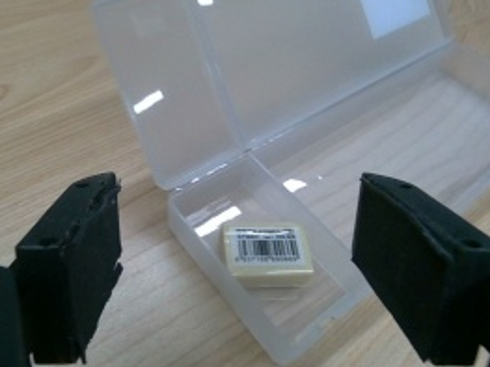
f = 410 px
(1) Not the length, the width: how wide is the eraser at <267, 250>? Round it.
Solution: Maybe 0.03 m.
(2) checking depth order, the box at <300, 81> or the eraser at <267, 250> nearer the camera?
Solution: The eraser is nearer the lens.
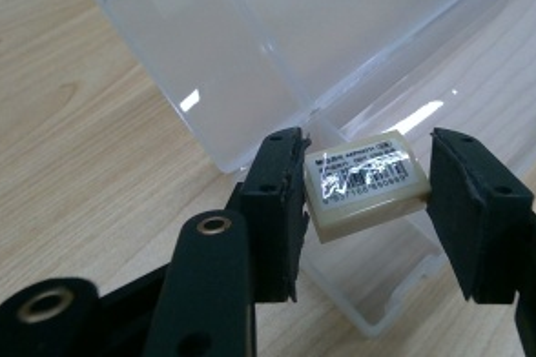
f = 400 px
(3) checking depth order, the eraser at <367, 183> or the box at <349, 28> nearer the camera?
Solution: The eraser is nearer the lens.
